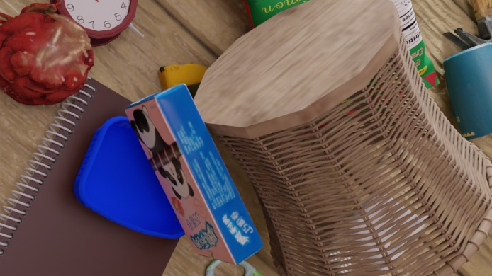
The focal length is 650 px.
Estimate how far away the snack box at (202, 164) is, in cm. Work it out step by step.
Endpoints: (154, 93), (238, 263)
True size ≈ 16.4 cm
Size in the image = √((238 − 154)² + (263 − 93)²) = 190 px
Distance = focal length × true size ÷ size in the image = 650 × 16.4 ÷ 190 = 56.1 cm
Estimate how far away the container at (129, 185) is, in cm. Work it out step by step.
Endpoints: (112, 117), (173, 239)
True size ≈ 13.1 cm
Size in the image = √((173 − 112)² + (239 − 117)²) = 136 px
Distance = focal length × true size ÷ size in the image = 650 × 13.1 ÷ 136 = 62.6 cm
